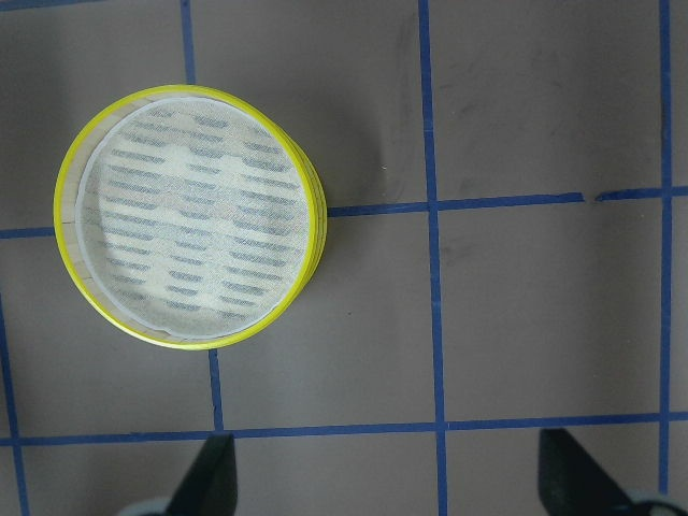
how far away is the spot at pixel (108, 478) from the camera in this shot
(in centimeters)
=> 56.5cm
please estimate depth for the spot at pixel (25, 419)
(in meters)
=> 0.562m
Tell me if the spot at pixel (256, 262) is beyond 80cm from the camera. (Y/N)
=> N
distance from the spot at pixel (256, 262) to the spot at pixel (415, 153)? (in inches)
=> 7.8in
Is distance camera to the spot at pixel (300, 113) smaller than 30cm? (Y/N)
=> N
